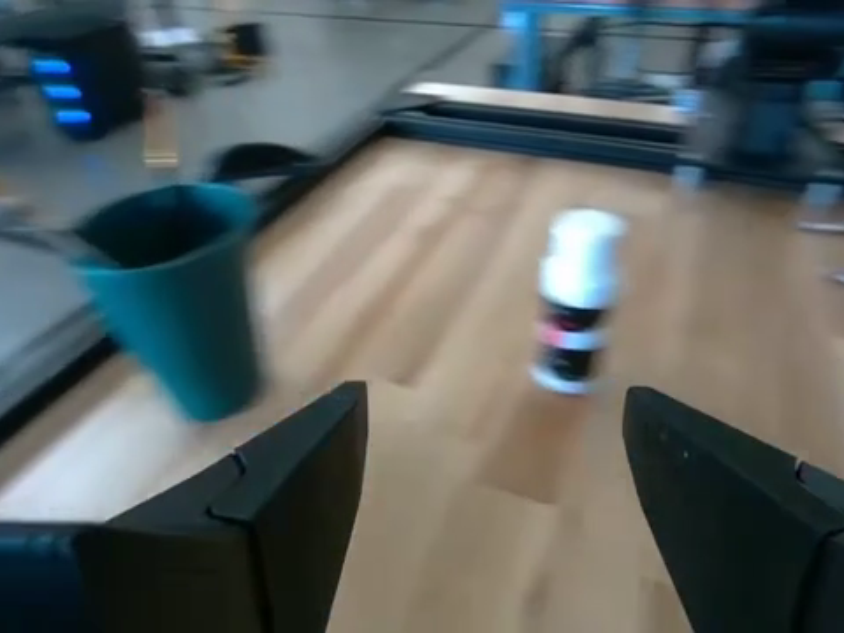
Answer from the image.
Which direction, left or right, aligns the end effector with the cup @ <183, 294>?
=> left
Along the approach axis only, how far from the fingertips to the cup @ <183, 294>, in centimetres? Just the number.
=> 13.6
